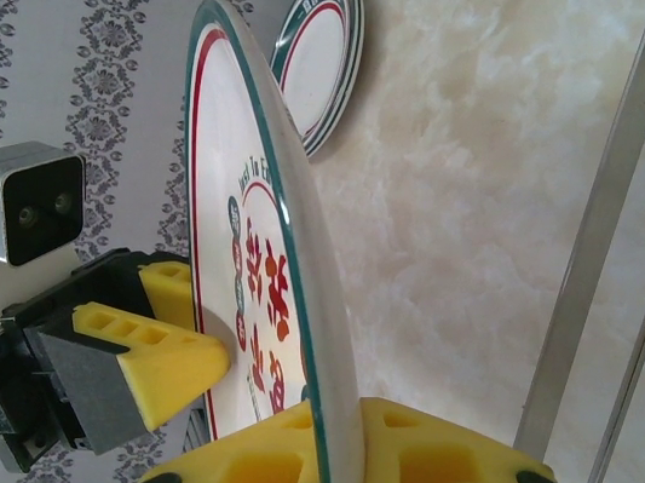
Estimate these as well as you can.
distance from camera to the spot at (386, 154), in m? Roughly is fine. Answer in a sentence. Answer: In this image, the depth of the spot at (386, 154) is roughly 0.40 m.
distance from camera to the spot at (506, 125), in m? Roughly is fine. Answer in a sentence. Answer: In this image, the depth of the spot at (506, 125) is roughly 0.29 m.
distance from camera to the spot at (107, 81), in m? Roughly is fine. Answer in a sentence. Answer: In this image, the depth of the spot at (107, 81) is roughly 0.61 m.
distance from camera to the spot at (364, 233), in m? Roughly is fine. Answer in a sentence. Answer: In this image, the depth of the spot at (364, 233) is roughly 0.41 m.
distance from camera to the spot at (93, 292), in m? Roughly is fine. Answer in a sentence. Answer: In this image, the depth of the spot at (93, 292) is roughly 0.23 m.
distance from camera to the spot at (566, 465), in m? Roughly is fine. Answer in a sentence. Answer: In this image, the depth of the spot at (566, 465) is roughly 0.23 m.
